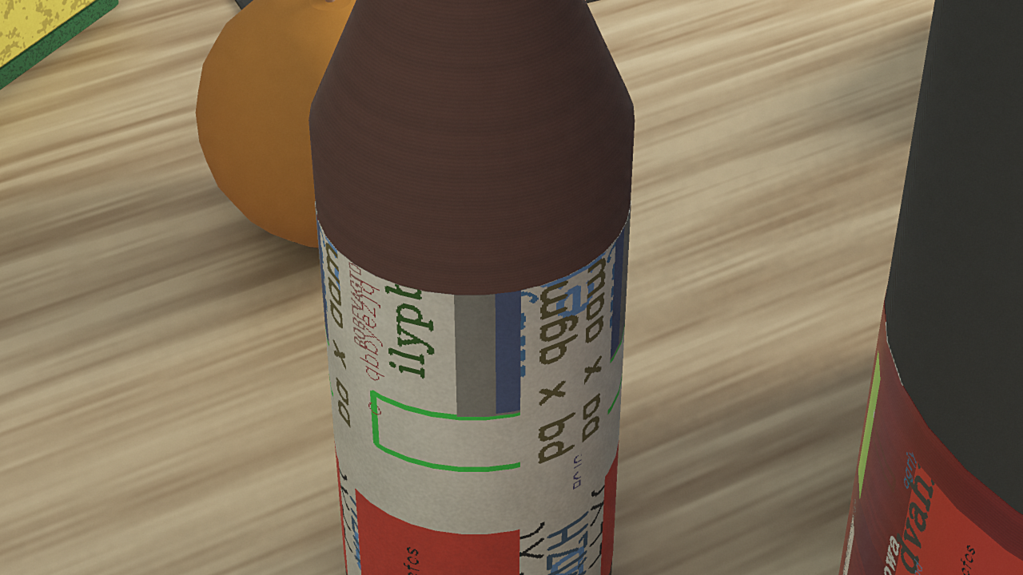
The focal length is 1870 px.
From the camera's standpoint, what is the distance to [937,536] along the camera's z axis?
222 millimetres

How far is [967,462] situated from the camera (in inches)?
8.32

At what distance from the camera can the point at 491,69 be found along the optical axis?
0.295 m

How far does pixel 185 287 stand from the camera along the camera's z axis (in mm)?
481

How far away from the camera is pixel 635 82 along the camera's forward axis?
0.555 metres

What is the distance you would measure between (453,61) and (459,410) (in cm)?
6.7

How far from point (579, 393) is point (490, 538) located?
0.115 ft

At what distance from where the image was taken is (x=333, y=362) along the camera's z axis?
34.5 centimetres

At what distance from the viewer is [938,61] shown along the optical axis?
20.2cm

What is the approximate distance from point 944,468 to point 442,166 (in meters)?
0.111

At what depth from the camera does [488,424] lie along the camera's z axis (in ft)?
1.086

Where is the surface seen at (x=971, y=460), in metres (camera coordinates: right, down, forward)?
(0.052, 0.019, 0.211)

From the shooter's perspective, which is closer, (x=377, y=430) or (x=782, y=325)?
(x=377, y=430)

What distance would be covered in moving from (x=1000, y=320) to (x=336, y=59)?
0.478 ft

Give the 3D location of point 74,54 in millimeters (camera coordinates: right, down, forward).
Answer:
(-132, -71, 567)

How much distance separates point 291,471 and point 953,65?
26.0cm

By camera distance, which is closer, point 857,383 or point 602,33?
point 857,383

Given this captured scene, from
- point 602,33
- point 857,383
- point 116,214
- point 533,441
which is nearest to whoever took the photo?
point 533,441

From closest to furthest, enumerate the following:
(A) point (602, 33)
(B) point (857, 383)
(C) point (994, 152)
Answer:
(C) point (994, 152) < (B) point (857, 383) < (A) point (602, 33)

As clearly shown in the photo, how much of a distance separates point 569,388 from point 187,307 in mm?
170

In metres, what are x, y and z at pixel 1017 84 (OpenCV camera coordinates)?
(0.050, -0.020, 0.184)

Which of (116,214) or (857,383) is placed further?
(116,214)

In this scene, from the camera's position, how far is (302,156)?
45.1 cm
